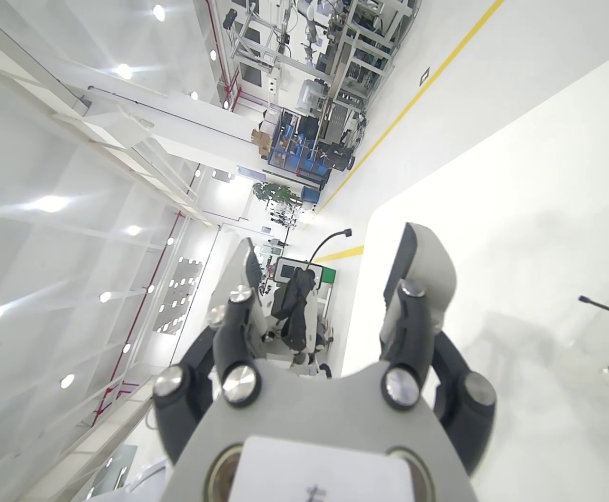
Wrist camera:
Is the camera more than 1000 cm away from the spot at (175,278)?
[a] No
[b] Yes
[a] No
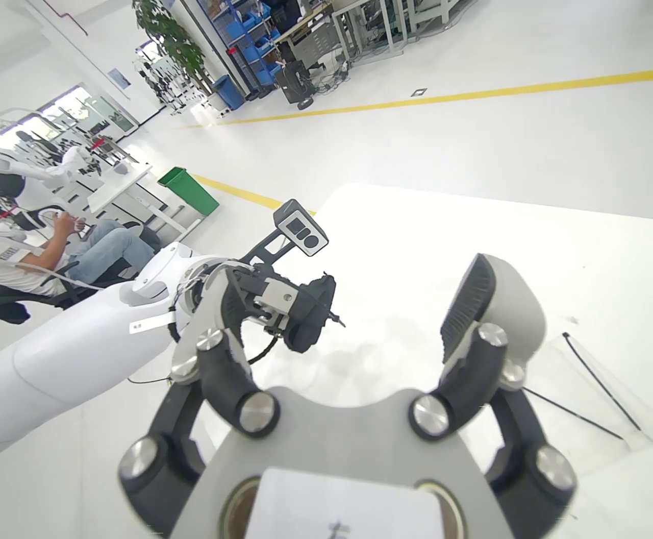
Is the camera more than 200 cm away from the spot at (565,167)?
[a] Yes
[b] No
[b] No
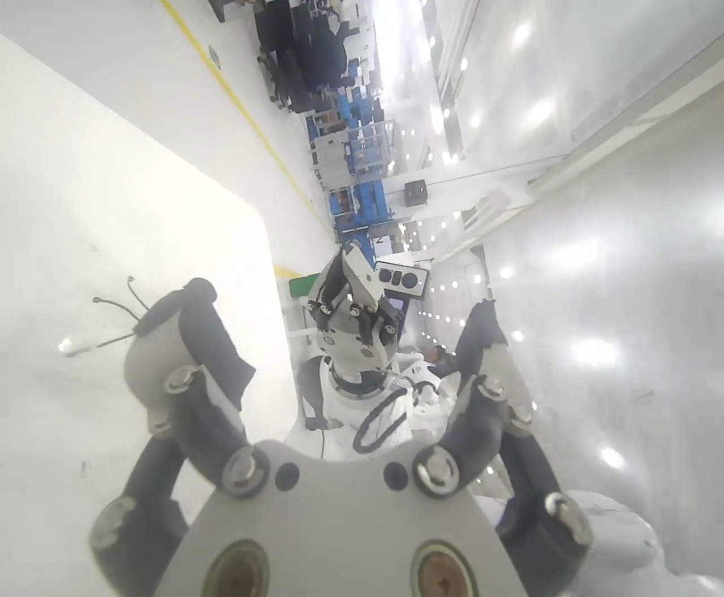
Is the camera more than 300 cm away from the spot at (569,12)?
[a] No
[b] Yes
[b] Yes
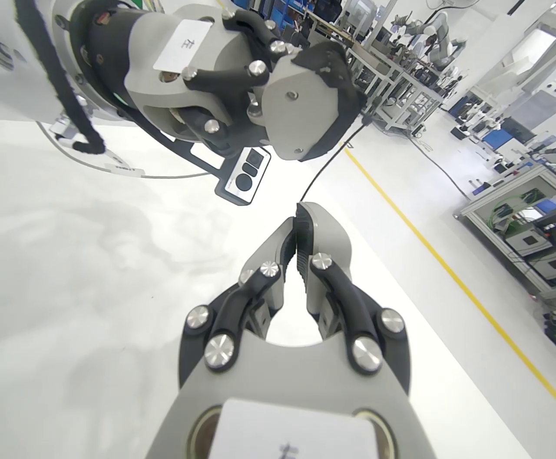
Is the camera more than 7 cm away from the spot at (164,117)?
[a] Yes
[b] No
[a] Yes
